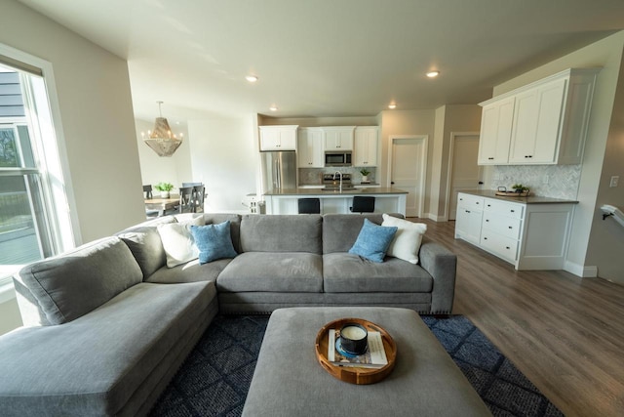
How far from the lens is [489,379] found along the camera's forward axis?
149 cm

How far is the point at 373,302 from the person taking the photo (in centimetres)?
200

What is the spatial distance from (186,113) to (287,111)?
250 cm

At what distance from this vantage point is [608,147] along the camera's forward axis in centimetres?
261

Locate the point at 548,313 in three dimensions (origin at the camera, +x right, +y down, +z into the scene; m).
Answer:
(2.15, 0.96, 2.16)

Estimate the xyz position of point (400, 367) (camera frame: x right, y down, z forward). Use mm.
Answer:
(398, 716, 1069)

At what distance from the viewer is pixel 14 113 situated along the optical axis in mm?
1999

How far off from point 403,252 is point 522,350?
1.05 metres

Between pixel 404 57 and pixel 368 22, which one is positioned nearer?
pixel 368 22

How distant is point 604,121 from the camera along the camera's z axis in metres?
2.62

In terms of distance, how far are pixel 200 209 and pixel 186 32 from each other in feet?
11.7

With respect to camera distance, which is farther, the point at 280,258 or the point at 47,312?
the point at 280,258

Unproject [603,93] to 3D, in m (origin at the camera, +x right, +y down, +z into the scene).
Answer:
(3.21, -1.27, 2.61)

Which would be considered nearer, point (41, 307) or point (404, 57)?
point (41, 307)

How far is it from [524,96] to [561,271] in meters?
2.33

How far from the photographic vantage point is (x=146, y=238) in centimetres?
211

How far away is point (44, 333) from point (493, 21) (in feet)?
13.2

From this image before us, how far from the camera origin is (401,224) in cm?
237

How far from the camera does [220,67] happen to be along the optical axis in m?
3.16

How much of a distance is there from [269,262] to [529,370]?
6.62 feet

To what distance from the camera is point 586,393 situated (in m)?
1.41

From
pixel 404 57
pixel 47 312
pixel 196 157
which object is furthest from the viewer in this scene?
pixel 196 157

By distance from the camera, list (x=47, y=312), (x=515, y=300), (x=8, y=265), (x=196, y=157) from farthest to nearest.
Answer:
1. (x=196, y=157)
2. (x=515, y=300)
3. (x=8, y=265)
4. (x=47, y=312)
